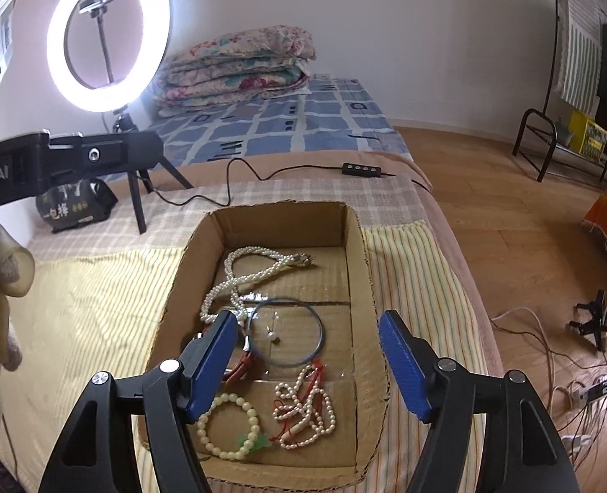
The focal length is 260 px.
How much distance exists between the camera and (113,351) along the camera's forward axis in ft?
0.74

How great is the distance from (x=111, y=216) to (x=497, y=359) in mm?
676

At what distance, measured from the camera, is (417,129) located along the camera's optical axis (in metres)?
1.40

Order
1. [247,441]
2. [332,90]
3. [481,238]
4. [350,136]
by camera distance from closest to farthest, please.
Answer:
[247,441]
[350,136]
[481,238]
[332,90]

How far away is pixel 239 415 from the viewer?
0.18 metres

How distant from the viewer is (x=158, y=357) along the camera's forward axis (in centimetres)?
17.4

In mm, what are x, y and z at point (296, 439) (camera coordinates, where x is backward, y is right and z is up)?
(-164, -6, -154)

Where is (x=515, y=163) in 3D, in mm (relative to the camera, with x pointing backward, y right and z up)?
(-1132, 1311, 520)

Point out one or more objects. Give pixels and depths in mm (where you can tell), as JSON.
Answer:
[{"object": "black tripod", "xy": [137, 202], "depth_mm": 369}, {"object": "pale bead bracelet", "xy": [230, 425]}, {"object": "long white pearl necklace", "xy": [238, 281]}, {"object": "open cardboard box", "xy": [358, 262], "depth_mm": 237}]

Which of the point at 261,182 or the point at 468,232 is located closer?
the point at 261,182

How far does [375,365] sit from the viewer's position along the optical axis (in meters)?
0.17

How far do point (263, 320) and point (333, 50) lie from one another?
148.7 cm

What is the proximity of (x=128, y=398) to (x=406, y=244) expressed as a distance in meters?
0.31

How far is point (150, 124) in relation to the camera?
0.96 m

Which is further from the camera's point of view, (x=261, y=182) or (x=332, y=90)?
(x=332, y=90)

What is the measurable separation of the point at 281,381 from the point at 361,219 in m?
0.23

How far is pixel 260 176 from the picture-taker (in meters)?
0.45

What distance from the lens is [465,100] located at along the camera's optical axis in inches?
48.31
